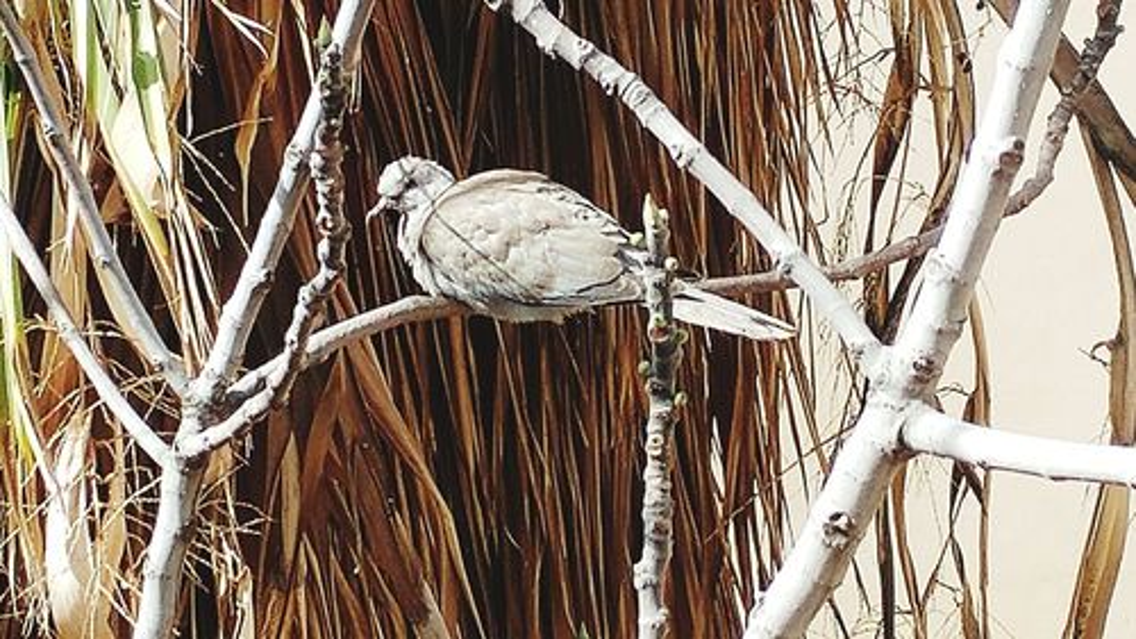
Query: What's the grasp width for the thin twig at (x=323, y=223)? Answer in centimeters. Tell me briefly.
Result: That'd be about 2 centimetres.
